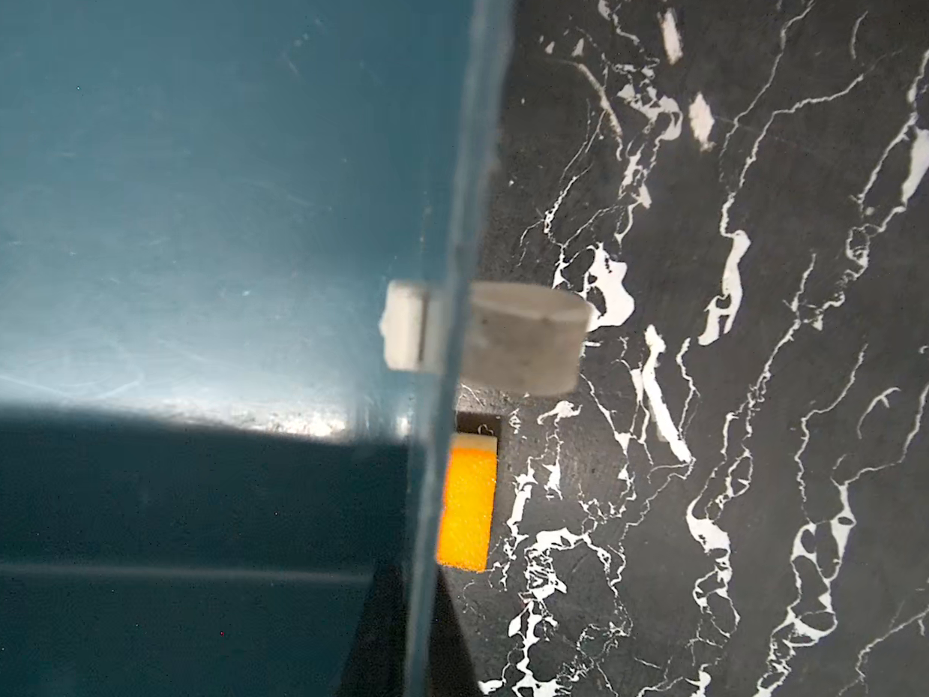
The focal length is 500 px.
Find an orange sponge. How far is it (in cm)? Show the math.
Location: (468, 507)
Edge pixels: (460, 568), (476, 434)
Apparent span = √((476 - 460)² + (568 - 434)²) = 135 px
Physical span ≈ 7.4 cm
Depth = focal length × physical span / apparent span = 500 × 7.4 / 135 = 27.4 cm
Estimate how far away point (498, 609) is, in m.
0.316
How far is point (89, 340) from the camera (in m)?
0.133
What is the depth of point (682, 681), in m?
0.308
